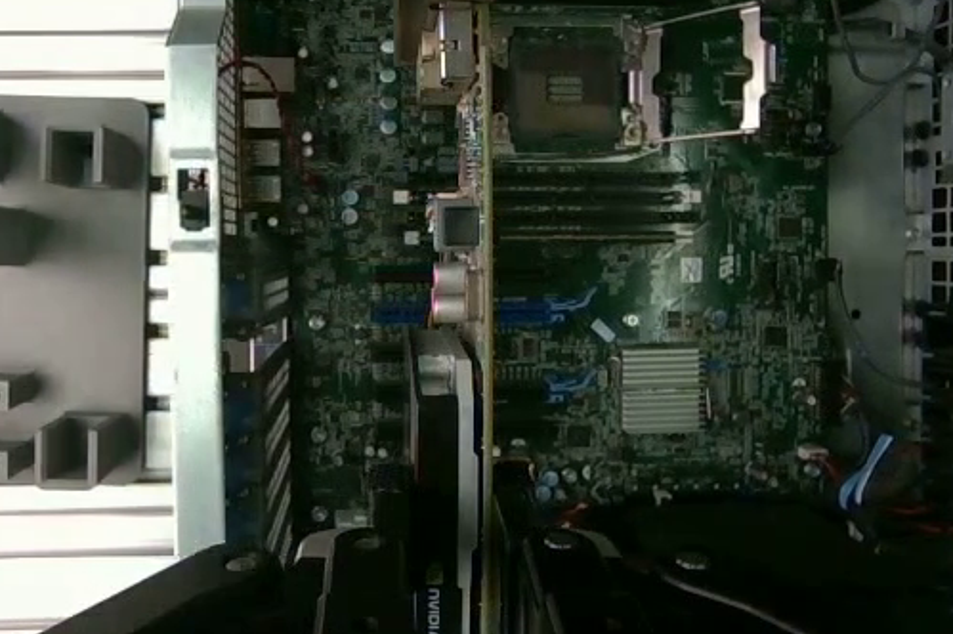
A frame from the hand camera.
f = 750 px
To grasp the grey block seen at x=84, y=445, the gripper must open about 0.053 m.
